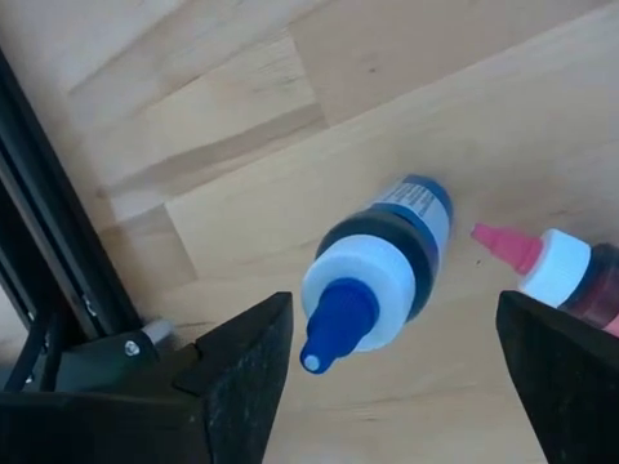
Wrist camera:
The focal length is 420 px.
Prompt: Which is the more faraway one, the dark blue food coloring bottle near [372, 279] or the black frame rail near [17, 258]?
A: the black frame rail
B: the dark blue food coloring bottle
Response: A

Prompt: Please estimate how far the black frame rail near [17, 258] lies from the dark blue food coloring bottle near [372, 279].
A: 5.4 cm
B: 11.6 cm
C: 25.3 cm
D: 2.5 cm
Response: C

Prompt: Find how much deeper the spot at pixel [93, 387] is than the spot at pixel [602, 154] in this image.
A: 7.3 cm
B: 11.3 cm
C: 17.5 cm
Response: B

